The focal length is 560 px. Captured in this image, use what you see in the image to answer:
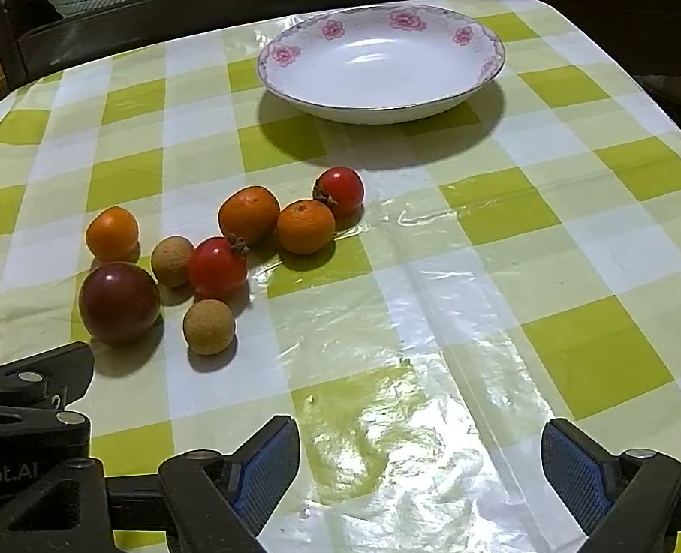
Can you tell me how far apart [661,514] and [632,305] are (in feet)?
0.68

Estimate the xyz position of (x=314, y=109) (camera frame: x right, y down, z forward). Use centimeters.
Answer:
(-1.8, -10.5, 34.3)

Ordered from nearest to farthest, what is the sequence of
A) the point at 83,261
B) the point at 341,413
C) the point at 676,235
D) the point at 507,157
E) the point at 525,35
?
the point at 341,413 < the point at 676,235 < the point at 83,261 < the point at 507,157 < the point at 525,35

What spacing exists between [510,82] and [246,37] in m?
0.24

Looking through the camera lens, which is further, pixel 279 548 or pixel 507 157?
pixel 507 157

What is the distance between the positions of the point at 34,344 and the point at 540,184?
0.30m

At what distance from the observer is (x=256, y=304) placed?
0.28 meters

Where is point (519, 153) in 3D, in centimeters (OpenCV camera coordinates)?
(11.3, -8.0, 33.8)

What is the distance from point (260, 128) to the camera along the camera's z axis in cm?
38.5

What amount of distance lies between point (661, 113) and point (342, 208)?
25.5 centimetres

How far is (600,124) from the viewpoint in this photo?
35.1cm

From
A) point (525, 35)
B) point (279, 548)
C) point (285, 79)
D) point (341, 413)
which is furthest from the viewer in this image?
point (525, 35)

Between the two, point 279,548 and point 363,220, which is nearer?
point 279,548

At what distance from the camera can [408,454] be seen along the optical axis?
8.42 inches

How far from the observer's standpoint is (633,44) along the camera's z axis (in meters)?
0.55

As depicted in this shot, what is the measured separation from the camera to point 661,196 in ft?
0.97

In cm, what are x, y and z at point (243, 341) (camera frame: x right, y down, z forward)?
(-4.6, 3.0, 26.1)

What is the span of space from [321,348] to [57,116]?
0.35m

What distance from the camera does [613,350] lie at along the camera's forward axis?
0.759ft

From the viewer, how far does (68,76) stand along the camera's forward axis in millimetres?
477

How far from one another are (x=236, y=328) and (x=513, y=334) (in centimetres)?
13.1

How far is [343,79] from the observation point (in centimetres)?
40.9
